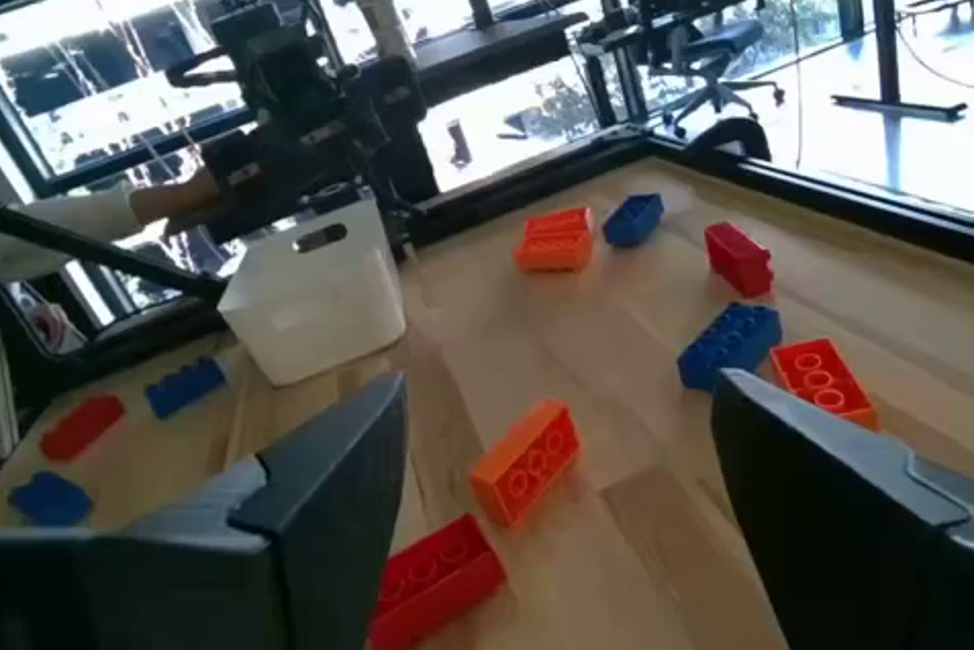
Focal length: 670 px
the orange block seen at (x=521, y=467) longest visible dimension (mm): 67
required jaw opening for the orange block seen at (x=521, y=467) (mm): 34
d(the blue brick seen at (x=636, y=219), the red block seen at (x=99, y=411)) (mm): 516
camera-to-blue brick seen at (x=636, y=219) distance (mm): 592
